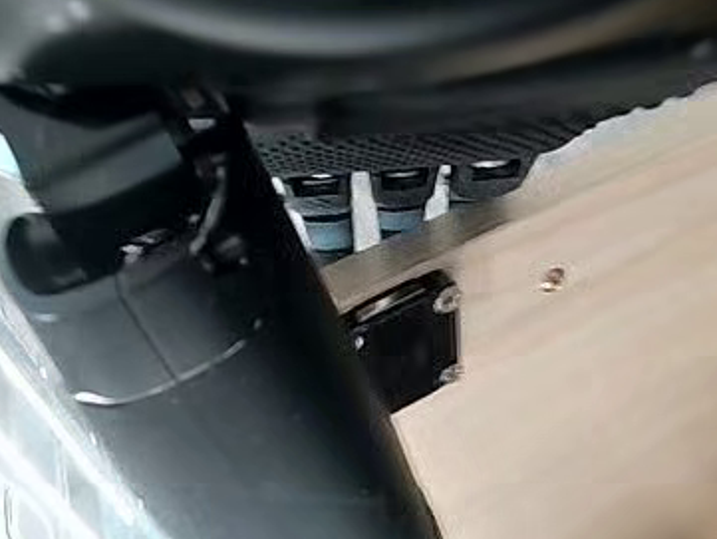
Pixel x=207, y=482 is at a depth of 8 centimetres.
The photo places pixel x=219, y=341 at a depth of 7 centimetres.
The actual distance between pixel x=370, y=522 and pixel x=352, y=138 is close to 6 centimetres.
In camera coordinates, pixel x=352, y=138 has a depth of 8 centimetres.
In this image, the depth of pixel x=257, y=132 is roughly 7 centimetres.
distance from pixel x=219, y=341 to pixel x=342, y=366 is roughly 2 centimetres
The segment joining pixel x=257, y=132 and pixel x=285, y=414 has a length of 4 centimetres.
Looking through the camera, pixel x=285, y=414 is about 8 centimetres away.
